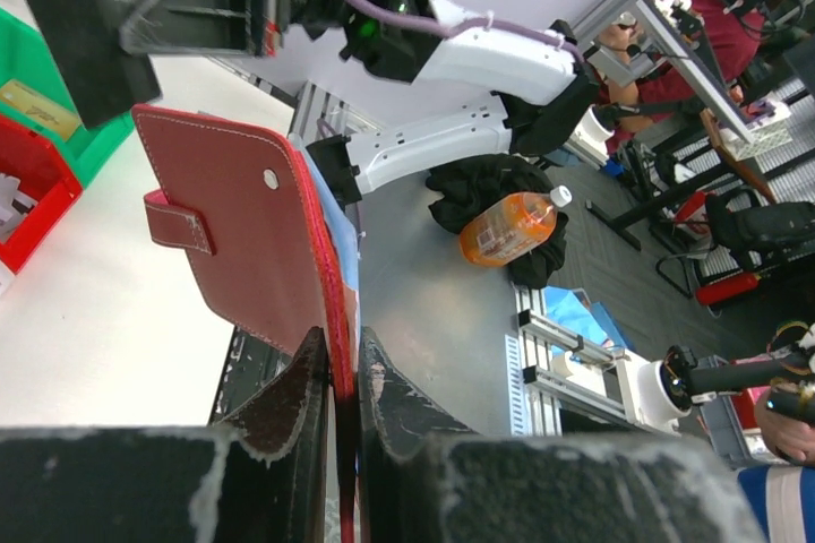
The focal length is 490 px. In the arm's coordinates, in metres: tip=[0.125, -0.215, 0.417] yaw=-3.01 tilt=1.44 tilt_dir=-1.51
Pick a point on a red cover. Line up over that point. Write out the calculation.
Red cover: at (236, 206)
Spot straight below the gripper: (125, 489)
Error right in the picture ≈ -0.033 m (measured in the arm's xy plane; from this camera angle, the point appears right of the landing spot)
Error up in the picture ≈ 0.047 m
Picture right, in the arm's axes = (cos(yaw), sin(yaw)) = (cos(-3.01), sin(-3.01)) = (-0.991, -0.131)
Picture up, in the arm's axes = (-sin(yaw), cos(yaw)) = (0.131, -0.991)
Move = error right * picture right + error up * picture up = -0.033 * (-0.991, -0.131) + 0.047 * (0.131, -0.991) = (0.039, -0.042) m
New position = tip + move = (0.125, -0.215) + (0.039, -0.042) = (0.164, -0.257) m
Distance to move = sqrt(0.039^2 + (-0.042)^2) = 0.057 m
Already lined up (within 0.02 m)? 0.057 >= 0.02, so no
